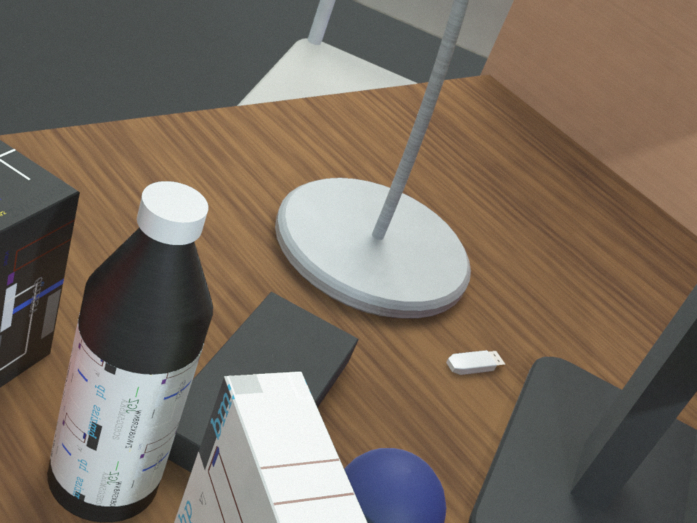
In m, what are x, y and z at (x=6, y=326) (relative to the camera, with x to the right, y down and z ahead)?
(-0.193, 0.037, 0.540)

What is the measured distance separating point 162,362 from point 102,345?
0.029m

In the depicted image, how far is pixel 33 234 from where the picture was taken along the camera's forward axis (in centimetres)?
51.2

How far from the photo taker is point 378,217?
30.73 inches

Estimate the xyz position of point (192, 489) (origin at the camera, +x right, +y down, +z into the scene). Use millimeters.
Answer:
(-72, 104, 440)

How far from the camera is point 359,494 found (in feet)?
1.734

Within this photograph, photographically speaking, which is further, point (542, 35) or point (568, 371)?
point (542, 35)

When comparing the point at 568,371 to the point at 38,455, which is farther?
the point at 568,371

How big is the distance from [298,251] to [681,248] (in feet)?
1.474

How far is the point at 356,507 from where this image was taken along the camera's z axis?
371mm

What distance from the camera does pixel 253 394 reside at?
40.0 centimetres

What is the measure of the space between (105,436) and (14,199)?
0.444 ft

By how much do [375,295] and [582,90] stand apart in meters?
0.479

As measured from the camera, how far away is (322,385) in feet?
2.054

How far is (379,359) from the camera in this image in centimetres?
70.1

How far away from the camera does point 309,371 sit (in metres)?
0.632

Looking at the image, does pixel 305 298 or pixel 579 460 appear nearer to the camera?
pixel 579 460

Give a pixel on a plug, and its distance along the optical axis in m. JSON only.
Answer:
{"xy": [475, 362], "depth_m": 0.723}
